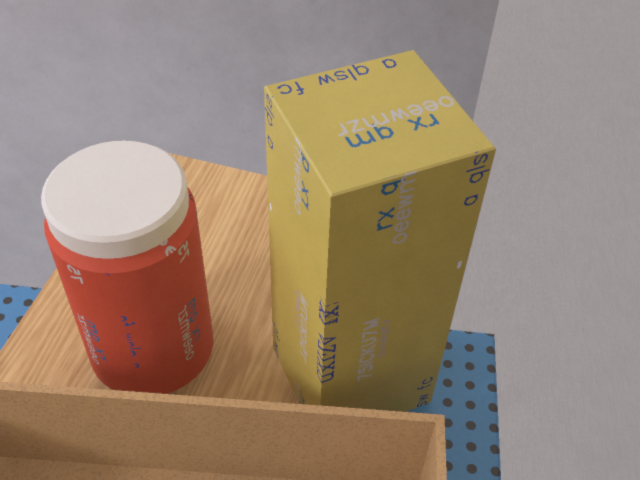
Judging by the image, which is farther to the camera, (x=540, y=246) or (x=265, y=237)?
(x=540, y=246)

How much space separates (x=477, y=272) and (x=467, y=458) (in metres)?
1.32

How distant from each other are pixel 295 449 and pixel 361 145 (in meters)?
0.17

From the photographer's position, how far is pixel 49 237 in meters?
0.37

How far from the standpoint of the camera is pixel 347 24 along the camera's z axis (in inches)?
28.00

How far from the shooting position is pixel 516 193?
188.5 centimetres

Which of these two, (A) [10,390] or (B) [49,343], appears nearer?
(A) [10,390]

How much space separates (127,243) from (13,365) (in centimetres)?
16.1

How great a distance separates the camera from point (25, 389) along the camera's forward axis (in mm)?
370

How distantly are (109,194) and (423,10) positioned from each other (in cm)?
41.5

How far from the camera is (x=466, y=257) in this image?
357 millimetres

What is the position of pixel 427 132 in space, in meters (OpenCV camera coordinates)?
(0.042, -0.042, 0.313)

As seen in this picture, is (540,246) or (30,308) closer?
(30,308)

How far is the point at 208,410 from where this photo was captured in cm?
37.0

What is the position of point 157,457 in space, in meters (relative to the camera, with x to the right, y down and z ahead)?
(-0.084, 0.112, 0.412)

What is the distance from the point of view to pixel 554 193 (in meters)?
1.89

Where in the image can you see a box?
[369,228]

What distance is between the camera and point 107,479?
417 mm
